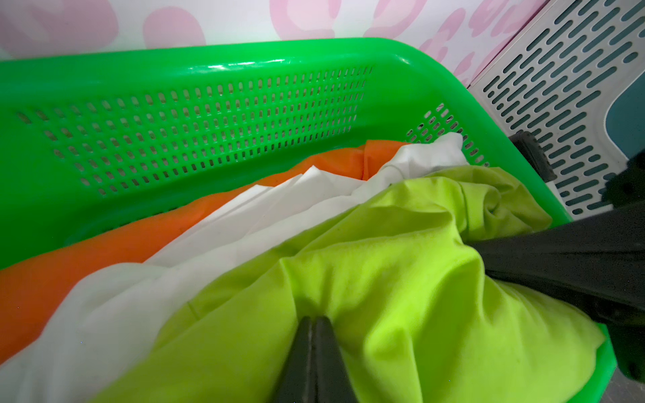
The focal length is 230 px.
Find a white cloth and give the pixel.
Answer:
(279, 213)

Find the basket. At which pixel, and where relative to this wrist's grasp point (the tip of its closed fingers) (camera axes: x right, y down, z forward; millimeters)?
(209, 73), offset (-71, -128, 52)

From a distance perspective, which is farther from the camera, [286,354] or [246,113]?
[246,113]

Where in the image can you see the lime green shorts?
(400, 296)

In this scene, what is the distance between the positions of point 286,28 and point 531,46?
357 mm

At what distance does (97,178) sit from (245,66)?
13.4 centimetres

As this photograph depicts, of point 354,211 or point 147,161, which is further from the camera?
point 147,161

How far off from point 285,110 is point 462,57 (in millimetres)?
260

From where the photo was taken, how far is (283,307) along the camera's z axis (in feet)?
0.279

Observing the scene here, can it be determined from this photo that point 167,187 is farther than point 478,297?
Yes

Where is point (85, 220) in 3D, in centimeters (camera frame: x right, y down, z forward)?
(-18.5, 1.5, 18.0)

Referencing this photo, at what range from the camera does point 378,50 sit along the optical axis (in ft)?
0.659

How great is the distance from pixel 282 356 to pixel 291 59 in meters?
0.174

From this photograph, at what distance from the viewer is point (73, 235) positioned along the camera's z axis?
17.6 cm

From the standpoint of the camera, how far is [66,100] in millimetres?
123

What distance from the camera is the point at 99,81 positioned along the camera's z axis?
124 mm

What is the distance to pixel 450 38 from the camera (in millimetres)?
256

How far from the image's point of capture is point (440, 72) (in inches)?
8.33

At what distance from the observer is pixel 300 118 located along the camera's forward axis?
8.73 inches

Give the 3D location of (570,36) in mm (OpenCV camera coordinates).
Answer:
(313, -190, 278)

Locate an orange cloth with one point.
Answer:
(87, 259)
